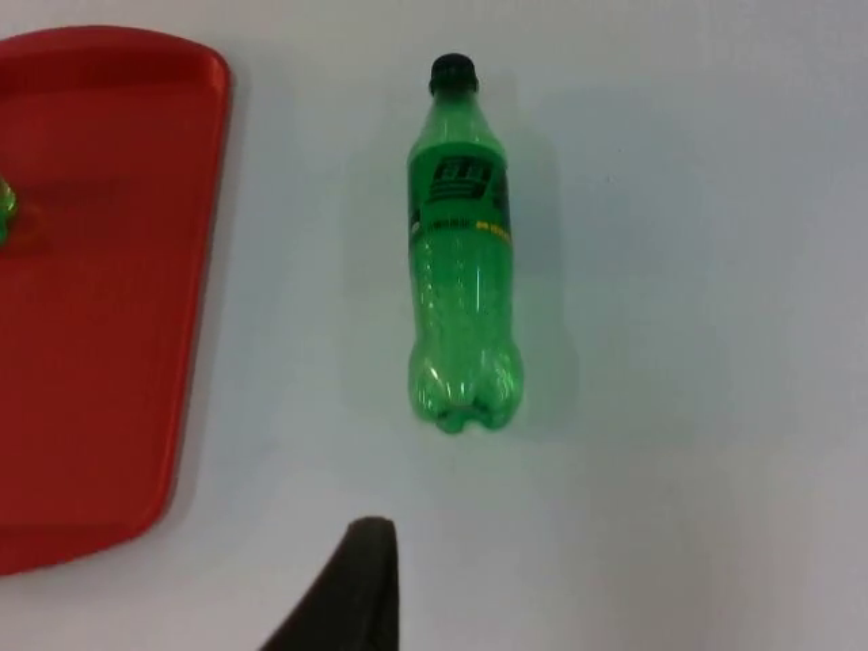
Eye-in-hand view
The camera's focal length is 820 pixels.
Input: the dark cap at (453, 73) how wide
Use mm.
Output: 27 mm
